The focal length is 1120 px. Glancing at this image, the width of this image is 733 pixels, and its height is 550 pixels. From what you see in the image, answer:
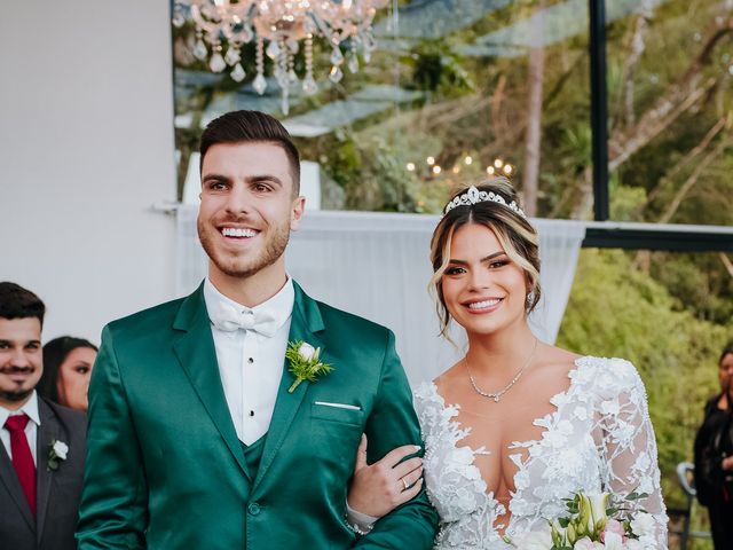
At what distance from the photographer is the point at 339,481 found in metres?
2.54

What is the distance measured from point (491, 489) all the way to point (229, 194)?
113 cm

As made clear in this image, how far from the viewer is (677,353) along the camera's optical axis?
22.7ft

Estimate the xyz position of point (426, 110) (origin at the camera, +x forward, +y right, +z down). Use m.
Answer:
(6.63, 0.36, -0.97)

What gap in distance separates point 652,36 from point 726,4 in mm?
575

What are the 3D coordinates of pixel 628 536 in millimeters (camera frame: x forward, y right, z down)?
(2578, 602, 602)

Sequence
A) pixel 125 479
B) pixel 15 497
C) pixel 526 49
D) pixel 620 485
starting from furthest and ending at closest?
pixel 526 49, pixel 15 497, pixel 620 485, pixel 125 479

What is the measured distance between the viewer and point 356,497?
2.65 meters

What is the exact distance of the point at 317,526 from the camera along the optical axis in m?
2.49

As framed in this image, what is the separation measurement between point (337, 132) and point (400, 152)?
1.33ft

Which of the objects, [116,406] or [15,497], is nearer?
[116,406]

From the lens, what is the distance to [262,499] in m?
2.44

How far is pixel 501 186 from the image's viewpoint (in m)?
3.25

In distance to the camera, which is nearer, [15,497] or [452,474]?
[452,474]

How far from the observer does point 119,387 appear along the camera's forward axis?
97.3 inches

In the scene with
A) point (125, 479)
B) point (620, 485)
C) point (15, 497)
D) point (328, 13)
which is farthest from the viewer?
point (328, 13)

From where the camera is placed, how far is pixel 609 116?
702cm

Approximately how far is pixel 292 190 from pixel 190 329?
0.40m

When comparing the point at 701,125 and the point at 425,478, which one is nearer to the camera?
the point at 425,478

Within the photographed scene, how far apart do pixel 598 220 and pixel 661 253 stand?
49 cm

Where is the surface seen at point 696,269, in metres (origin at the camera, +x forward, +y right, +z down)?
(7.06, 2.08, -0.03)

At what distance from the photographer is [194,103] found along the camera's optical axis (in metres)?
6.18

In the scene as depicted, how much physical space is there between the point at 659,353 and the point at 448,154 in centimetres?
179
